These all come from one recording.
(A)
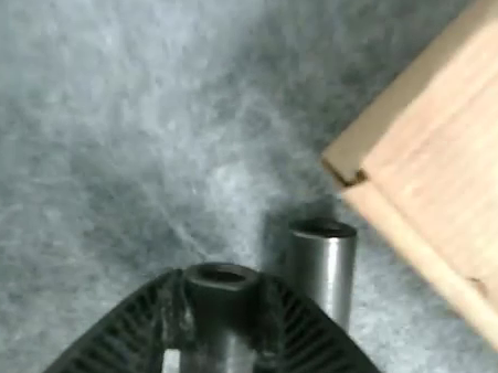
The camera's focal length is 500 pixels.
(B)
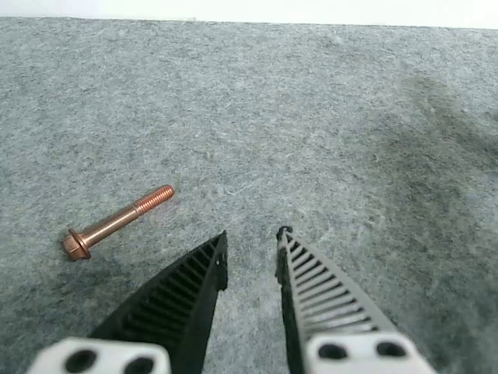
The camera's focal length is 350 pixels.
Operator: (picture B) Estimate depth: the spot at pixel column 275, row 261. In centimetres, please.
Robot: About 21.4 cm from the camera.
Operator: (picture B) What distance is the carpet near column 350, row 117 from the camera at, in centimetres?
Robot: About 30.9 cm.
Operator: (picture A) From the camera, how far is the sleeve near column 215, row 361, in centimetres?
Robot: About 10.8 cm.
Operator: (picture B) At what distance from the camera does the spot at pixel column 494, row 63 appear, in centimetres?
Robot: Maybe 39.2 cm.
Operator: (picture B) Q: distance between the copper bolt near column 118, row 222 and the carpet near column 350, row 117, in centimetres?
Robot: I'd say 21.1 cm.
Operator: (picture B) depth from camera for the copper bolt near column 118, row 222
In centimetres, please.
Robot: It's about 21.3 cm away.
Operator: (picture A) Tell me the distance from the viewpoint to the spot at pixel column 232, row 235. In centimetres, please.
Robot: The spot at pixel column 232, row 235 sits about 13.7 cm away.
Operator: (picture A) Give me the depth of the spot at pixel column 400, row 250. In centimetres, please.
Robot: Estimated at 8.3 cm.
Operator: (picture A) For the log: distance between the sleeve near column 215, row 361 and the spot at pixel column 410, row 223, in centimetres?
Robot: Approximately 5.3 cm.
